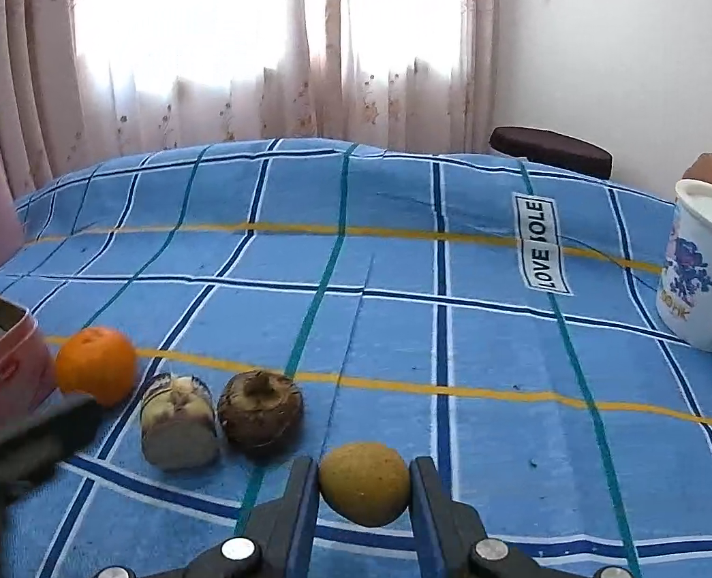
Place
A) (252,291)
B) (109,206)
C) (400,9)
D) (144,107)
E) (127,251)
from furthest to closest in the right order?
(400,9), (144,107), (109,206), (127,251), (252,291)

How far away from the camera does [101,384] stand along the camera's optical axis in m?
0.174

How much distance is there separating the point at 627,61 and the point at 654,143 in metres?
0.469

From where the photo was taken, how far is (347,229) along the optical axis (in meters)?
0.333

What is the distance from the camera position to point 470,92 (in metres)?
2.007

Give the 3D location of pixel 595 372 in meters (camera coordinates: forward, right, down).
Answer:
(0.199, 0.131, 0.041)

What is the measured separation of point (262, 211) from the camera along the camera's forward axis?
1.153 feet

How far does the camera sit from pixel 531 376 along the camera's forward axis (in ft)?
0.645

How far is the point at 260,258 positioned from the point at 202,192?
0.399 feet

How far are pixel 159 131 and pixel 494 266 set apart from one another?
1.104 meters

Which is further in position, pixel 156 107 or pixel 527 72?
pixel 527 72

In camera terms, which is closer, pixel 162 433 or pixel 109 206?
pixel 162 433

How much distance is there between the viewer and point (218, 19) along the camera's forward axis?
1040 mm

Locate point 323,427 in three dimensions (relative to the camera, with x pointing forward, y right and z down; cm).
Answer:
(17.5, -1.4, 6.0)

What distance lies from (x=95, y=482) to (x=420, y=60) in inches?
80.72

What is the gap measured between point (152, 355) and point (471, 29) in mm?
2271

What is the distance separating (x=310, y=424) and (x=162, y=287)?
0.565 feet

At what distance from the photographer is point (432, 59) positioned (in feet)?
5.871

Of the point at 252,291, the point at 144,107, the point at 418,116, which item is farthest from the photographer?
the point at 418,116

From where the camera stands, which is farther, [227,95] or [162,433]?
[227,95]

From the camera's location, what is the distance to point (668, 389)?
187 mm

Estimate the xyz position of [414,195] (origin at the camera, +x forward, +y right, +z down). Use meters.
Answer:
(0.329, 0.046, -0.076)

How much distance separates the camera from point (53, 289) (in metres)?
0.297
